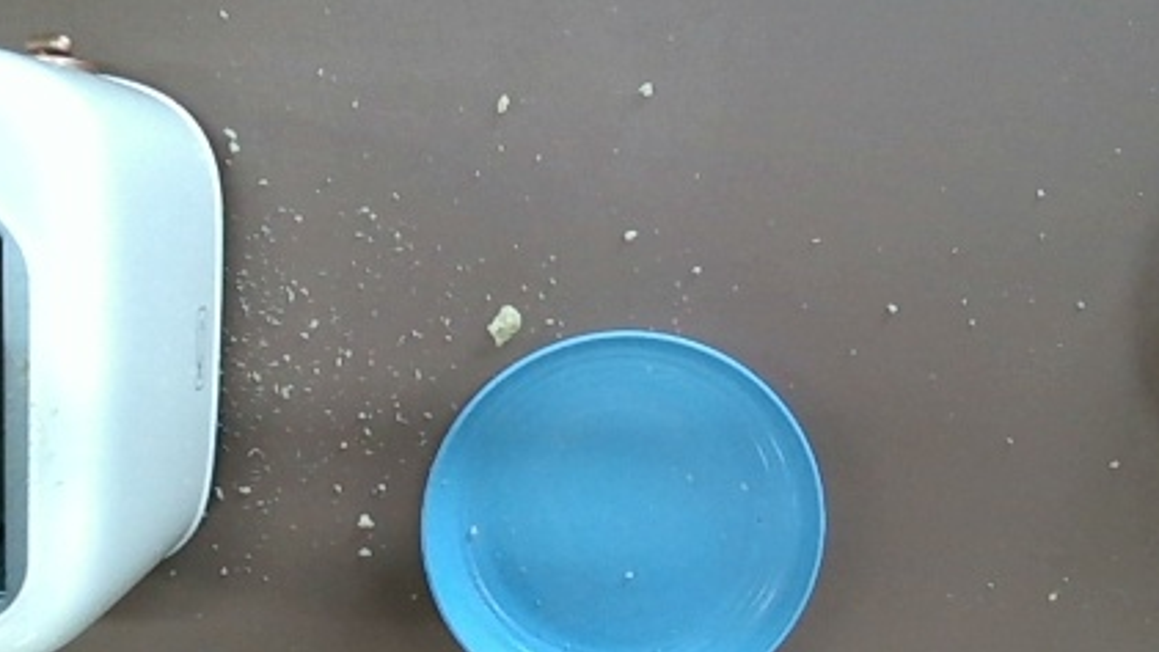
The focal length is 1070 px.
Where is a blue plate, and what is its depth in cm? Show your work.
Pixel: (623, 524)
Edges: (422, 525), (824, 525)
Apparent size = 824 − 422 = 402 px
True size ≈ 19.8 cm
Distance from the camera = focal length × true size ÷ apparent size = 1070 × 19.8 ÷ 402 = 52.7 cm
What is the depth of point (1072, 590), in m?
0.56
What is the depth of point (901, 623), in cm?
56.4
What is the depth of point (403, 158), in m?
0.51
